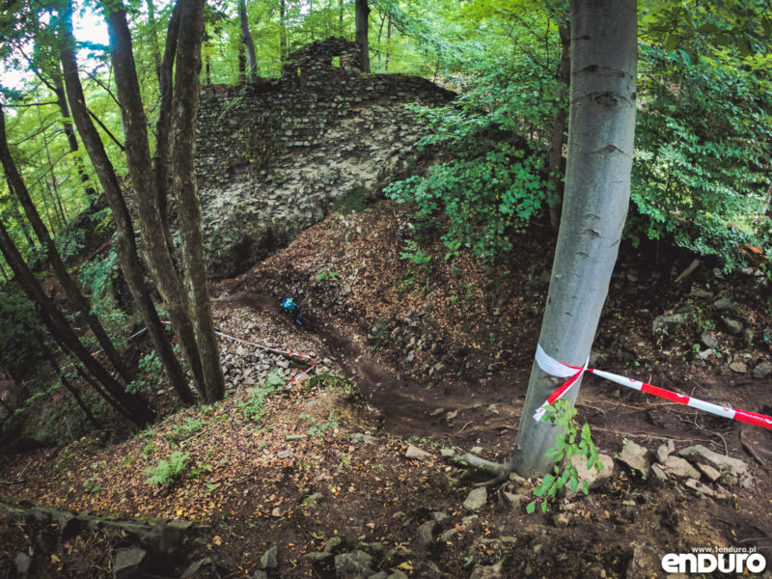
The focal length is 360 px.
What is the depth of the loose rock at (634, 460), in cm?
285.7
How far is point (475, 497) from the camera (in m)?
2.674
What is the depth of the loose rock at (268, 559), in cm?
235.9
